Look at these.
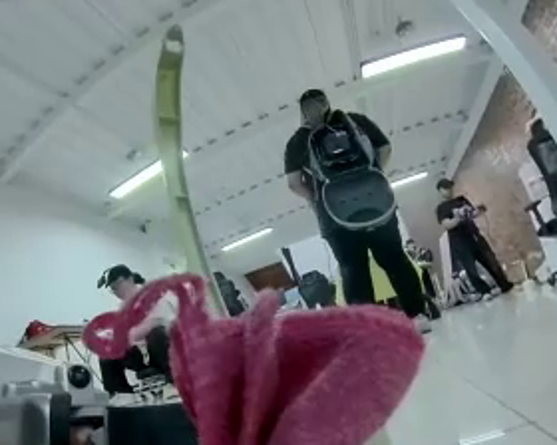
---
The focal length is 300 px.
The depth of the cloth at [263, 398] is 0.07 m.
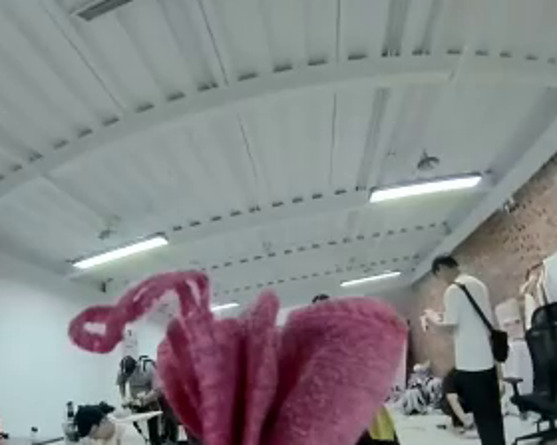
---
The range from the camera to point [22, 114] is 1.78 m.
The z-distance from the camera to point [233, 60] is 1.97 m.
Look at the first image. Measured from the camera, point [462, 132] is 4.92 m away.
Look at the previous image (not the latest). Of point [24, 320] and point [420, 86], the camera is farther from point [420, 86].
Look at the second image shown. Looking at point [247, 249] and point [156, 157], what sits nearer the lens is point [156, 157].
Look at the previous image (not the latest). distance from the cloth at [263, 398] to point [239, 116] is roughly 4.10 m
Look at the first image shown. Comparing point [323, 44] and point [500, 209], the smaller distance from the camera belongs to point [323, 44].
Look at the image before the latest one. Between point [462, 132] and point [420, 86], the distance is 1.48 m.
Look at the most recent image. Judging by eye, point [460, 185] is 2.95 m from the camera.
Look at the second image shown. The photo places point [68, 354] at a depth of 3.21 m.
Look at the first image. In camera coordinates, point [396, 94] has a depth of 4.16 m.
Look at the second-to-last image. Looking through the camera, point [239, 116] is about 3.89 m away.
